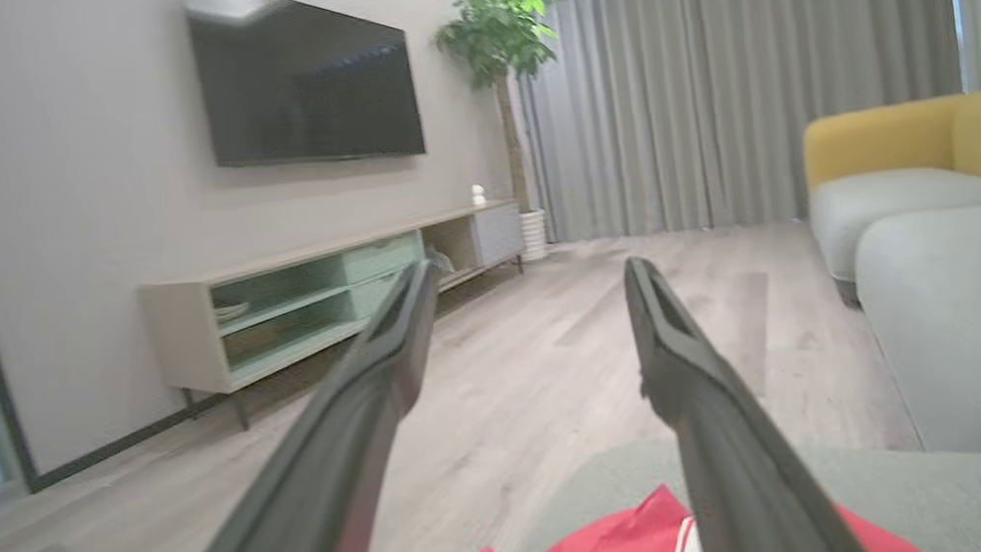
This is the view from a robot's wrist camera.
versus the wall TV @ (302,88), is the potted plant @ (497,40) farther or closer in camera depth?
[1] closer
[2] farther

[2] farther

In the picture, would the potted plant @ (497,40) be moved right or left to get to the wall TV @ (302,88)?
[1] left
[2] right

[1] left

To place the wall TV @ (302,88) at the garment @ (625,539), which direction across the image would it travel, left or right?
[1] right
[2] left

[1] right

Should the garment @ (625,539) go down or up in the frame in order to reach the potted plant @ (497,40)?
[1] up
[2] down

[1] up

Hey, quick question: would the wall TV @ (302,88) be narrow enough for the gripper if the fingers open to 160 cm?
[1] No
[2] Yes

[2] Yes

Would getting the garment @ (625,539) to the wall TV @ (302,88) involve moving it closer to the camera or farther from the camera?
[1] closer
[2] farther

[2] farther

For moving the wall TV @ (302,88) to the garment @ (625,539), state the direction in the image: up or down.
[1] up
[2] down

[2] down

